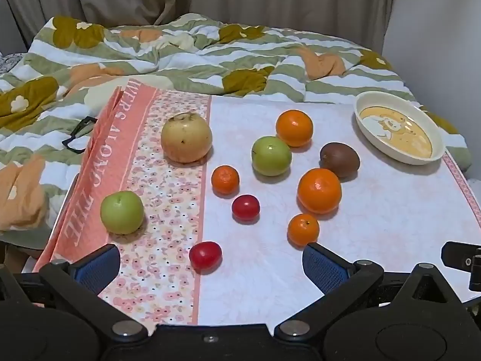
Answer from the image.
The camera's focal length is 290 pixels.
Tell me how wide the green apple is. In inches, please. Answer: 2.0 inches
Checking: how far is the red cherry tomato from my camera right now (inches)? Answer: 11.4 inches
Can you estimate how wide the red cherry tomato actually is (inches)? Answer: 1.4 inches
